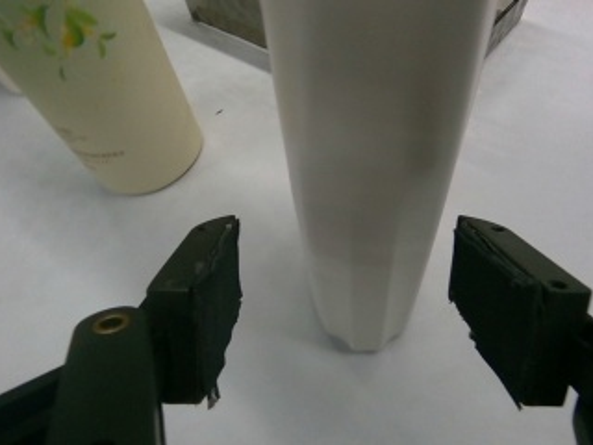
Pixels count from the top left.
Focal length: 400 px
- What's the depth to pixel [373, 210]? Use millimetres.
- 118 mm
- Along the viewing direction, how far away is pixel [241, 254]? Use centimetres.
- 23.7 cm
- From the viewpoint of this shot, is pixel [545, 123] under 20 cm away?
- no
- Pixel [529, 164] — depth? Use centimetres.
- 24.5 cm
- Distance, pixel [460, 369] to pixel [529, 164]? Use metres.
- 0.138 m
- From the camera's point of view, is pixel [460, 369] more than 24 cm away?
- no
